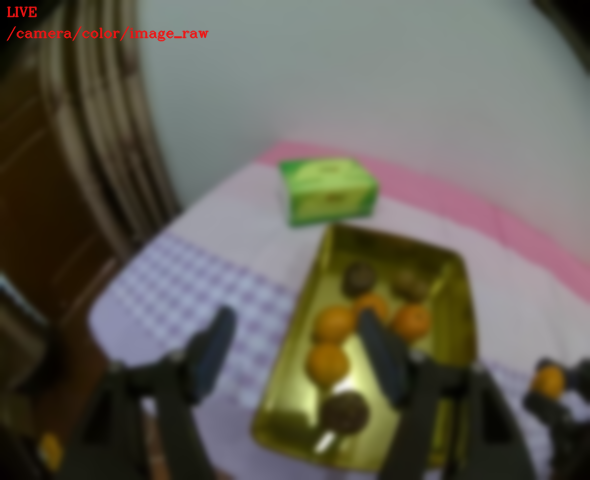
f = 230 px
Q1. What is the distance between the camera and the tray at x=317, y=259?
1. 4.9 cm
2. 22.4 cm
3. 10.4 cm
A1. 2

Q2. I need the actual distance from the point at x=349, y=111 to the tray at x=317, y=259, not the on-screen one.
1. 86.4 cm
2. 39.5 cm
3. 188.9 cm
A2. 2

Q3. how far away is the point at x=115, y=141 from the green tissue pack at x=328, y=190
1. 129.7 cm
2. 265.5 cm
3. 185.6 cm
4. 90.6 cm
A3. 4

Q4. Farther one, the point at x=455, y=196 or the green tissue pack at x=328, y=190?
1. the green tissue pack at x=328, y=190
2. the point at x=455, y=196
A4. 2

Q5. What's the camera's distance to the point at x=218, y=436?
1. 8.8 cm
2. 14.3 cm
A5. 2

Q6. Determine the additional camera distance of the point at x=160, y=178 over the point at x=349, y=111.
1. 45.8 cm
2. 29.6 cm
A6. 1

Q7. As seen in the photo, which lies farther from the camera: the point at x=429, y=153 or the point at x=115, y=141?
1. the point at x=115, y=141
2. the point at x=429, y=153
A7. 1

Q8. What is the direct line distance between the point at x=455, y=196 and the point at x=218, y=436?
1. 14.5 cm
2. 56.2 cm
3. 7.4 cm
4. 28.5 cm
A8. 2

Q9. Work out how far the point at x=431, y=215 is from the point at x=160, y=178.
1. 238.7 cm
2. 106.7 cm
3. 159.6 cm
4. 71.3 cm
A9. 2

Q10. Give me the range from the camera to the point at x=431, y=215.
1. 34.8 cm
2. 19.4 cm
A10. 1

